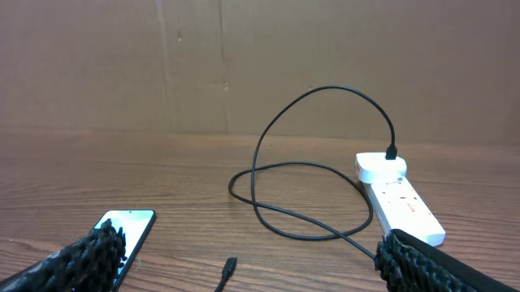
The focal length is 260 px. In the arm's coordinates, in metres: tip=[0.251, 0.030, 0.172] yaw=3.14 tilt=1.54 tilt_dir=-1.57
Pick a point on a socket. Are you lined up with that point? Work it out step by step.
Socket: pixel (402, 203)
Where the gripper would land if lowered vertically: below the picture
Offset right in the picture ≈ 0.187 m
Offset up in the picture ≈ 0.208 m
Picture right, in the arm's axes = (cos(yaw), sin(yaw)) = (cos(3.14), sin(3.14)) = (-1.000, 0.002)
Picture up, in the arm's axes = (-sin(yaw), cos(yaw)) = (-0.002, -1.000)
Move = offset right · picture right + offset up · picture up = 0.187 · (-1.000, 0.002) + 0.208 · (-0.002, -1.000) = (-0.187, -0.208) m
Goal = tip + move = (0.251, 0.030) + (-0.187, -0.208) = (0.064, -0.178) m
Length of the move = √((-0.187)² + (-0.208)²) = 0.280 m
Lined up (within 0.02 m)? 0.280 ≥ 0.02, so no
